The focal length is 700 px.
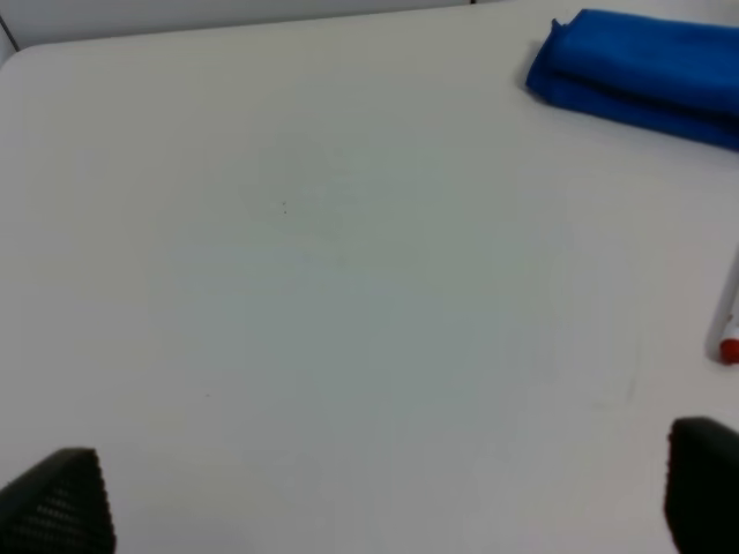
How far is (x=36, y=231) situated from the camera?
40.1 cm

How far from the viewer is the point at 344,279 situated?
1.211 feet

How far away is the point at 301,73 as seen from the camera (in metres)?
0.486

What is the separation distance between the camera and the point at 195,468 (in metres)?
0.308

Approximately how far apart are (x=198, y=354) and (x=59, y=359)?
0.224 ft

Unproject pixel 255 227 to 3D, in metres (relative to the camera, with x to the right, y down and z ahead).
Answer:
(-0.068, -0.030, 0.397)

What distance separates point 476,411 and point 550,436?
1.31 inches

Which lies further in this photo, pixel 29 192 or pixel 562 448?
pixel 29 192

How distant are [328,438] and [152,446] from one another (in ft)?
0.258

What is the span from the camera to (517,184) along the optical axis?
40.6cm

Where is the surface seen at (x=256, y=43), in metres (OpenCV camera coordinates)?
(-0.086, -0.171, 0.508)

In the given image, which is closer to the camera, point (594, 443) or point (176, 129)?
point (594, 443)

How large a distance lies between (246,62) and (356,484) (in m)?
0.321

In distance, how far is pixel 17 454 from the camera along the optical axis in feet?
1.036

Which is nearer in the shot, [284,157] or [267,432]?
[267,432]

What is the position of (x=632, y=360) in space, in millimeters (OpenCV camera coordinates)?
(119, 37, 328)

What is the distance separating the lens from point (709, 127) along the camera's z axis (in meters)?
0.402

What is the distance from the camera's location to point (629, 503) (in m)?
0.284

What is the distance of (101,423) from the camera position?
324mm

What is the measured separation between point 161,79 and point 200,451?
0.285 meters

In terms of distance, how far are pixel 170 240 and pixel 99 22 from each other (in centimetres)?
22.9
